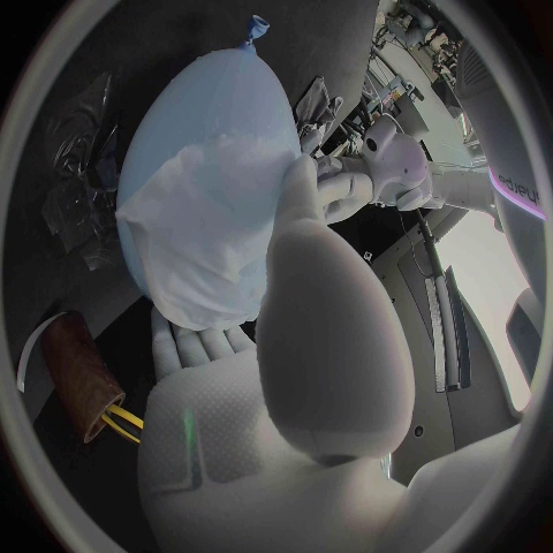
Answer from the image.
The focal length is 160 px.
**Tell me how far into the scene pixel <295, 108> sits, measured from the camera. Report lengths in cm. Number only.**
22.9

